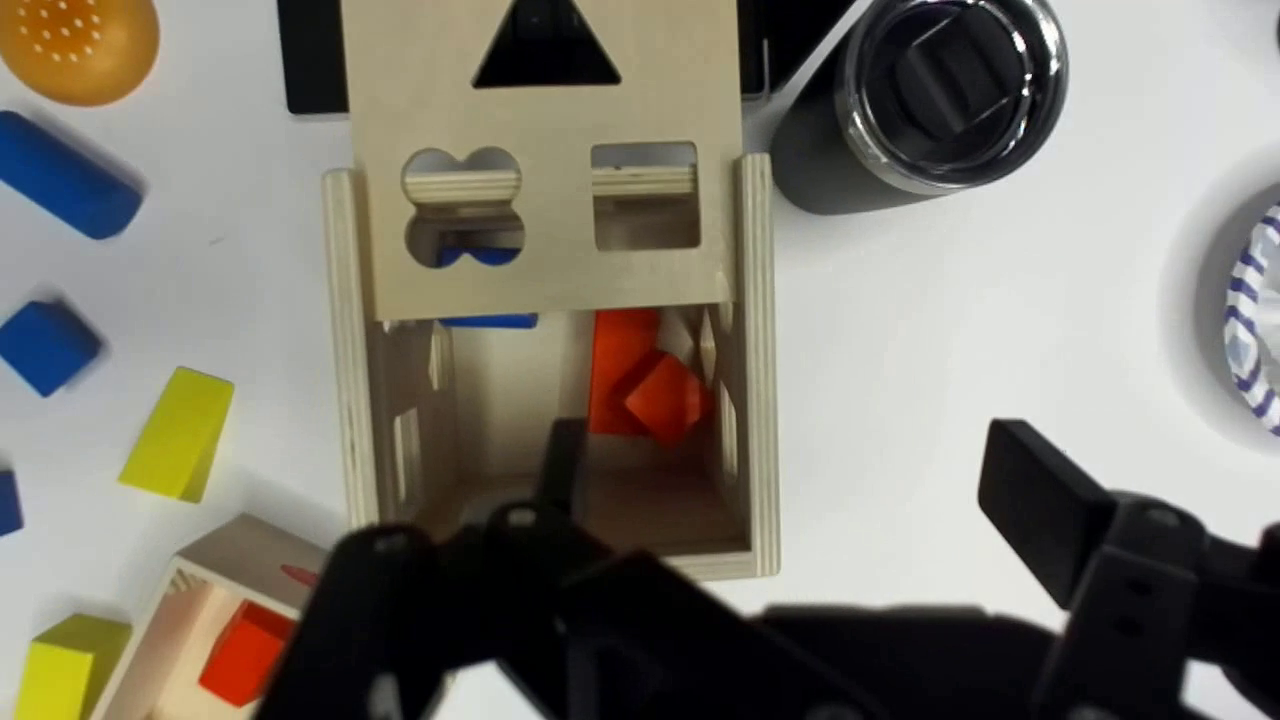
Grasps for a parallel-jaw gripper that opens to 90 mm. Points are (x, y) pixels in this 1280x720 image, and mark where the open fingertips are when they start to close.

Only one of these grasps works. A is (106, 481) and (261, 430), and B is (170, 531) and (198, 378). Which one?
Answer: A

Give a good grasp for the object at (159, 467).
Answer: [[128, 427], [235, 457]]

